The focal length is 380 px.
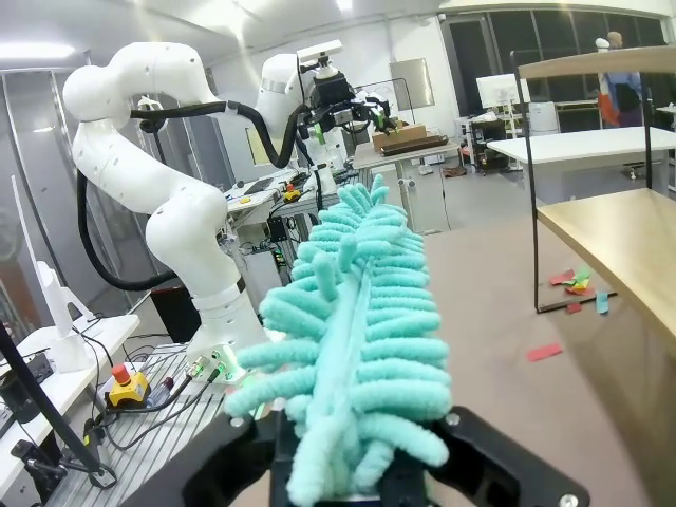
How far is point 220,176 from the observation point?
5.738 m

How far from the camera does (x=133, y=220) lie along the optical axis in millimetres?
3762

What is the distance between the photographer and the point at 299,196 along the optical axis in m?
2.211

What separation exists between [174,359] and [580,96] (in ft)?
25.362

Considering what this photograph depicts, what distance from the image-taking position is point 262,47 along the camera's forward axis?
4909mm

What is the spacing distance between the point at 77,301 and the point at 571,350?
1199 millimetres

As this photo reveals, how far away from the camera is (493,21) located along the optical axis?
4916mm

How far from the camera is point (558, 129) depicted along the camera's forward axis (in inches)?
174.96

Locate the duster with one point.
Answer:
(354, 338)

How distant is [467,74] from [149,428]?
20.431 ft

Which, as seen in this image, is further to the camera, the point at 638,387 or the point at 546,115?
the point at 546,115

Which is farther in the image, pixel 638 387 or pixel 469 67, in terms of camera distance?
pixel 469 67

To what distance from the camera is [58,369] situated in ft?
2.414

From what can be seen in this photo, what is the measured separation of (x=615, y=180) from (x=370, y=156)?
2340mm

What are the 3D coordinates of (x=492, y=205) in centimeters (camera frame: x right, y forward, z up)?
(154.9, 357.2, 57.0)

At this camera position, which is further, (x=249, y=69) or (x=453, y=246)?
(x=249, y=69)

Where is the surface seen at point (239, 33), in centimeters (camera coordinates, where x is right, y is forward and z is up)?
(-121.7, 397.1, 281.2)

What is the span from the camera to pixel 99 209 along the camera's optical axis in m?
3.267
